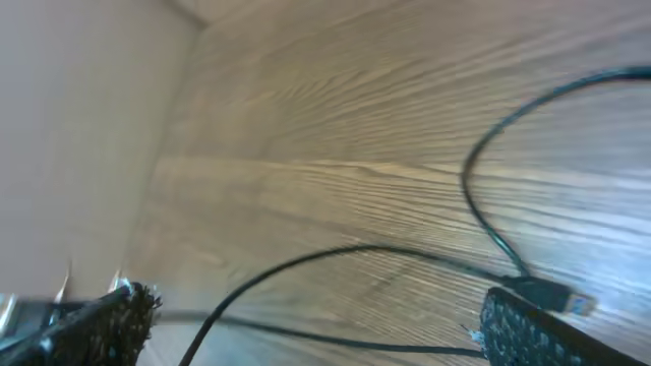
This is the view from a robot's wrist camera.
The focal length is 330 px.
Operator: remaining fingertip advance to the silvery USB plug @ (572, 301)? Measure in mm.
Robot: Estimated 91mm.
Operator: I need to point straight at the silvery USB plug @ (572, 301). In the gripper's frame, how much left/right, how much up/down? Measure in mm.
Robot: Go 161mm to the right and 88mm down.
